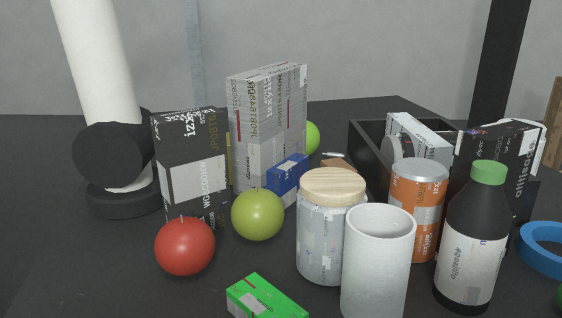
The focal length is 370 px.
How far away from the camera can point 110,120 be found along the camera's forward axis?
0.54 meters

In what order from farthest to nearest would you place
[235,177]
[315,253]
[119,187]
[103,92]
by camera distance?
[235,177]
[119,187]
[103,92]
[315,253]

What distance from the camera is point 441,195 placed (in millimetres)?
437

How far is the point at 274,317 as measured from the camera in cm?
35.9

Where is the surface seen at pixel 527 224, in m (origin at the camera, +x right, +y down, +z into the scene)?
(0.335, 0.090, 0.510)

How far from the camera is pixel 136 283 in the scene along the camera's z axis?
44.8cm

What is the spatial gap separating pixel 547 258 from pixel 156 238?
466 millimetres

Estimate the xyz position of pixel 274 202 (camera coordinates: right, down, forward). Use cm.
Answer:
(-0.8, 5.8, 50.2)

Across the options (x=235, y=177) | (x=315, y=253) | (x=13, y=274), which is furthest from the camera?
(x=13, y=274)

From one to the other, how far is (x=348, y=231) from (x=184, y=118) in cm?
24.5

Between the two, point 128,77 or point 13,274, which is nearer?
point 128,77

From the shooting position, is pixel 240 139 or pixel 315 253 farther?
pixel 240 139

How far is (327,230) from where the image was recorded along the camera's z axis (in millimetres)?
403

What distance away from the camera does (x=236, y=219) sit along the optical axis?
0.50 metres

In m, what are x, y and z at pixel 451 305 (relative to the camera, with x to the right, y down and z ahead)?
(0.182, 0.156, 0.400)

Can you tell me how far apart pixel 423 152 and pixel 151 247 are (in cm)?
43.2

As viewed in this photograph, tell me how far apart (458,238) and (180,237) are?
0.30 m

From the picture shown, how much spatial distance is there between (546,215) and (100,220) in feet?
2.24

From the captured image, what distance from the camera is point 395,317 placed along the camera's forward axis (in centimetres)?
37.7

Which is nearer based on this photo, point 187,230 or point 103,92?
point 187,230

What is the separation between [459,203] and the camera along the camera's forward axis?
0.37 meters

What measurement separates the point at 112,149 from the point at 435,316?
46.5cm

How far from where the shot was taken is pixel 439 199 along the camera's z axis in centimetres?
43.9
